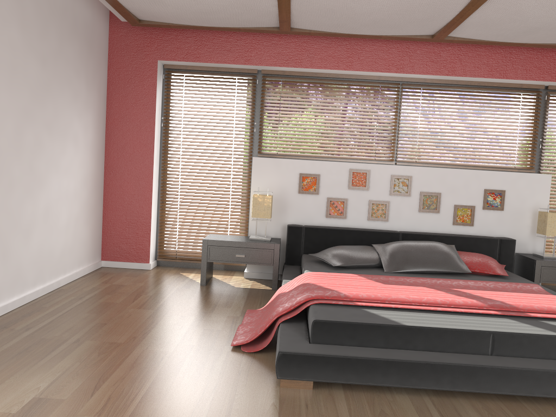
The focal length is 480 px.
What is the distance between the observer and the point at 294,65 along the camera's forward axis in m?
4.74

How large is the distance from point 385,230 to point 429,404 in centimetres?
244

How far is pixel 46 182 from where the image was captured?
3729 millimetres

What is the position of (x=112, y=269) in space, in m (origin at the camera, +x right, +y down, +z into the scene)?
(-1.65, 0.61, 4.81)

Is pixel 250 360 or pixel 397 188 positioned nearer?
pixel 250 360

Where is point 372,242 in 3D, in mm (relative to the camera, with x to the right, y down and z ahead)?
(895, 326, 4549)

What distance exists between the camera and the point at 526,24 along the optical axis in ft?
12.3

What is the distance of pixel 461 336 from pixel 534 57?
3.44 meters

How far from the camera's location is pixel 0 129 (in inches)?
122

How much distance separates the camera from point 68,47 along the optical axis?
3.94 metres

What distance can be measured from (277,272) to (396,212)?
134 cm

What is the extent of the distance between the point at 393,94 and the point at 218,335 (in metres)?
3.13

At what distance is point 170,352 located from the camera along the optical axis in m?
2.73

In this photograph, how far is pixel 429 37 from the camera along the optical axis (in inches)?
173

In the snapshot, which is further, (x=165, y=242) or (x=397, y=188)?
(x=165, y=242)

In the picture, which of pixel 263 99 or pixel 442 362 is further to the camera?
pixel 263 99

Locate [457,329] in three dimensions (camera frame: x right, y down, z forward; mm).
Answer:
(918, 621, 2463)

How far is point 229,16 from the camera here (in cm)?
400

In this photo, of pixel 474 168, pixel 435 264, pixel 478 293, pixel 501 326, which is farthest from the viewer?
pixel 474 168

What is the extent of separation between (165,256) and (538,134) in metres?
4.04

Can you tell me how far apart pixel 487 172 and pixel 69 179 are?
3.86m

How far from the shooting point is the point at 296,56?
15.5 ft

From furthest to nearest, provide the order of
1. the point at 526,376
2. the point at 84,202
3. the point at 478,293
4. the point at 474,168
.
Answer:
1. the point at 474,168
2. the point at 84,202
3. the point at 478,293
4. the point at 526,376
